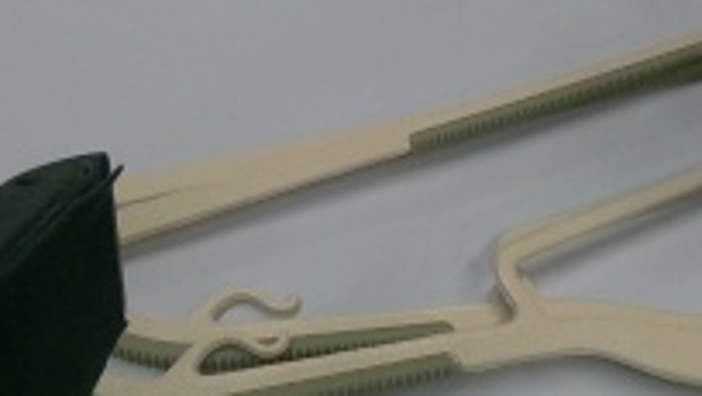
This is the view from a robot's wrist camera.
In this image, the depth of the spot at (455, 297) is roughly 222 mm.
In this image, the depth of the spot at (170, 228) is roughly 231 mm.
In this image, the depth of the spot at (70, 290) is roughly 83 mm.
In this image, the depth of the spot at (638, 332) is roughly 216 mm.
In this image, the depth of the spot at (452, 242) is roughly 235 mm.
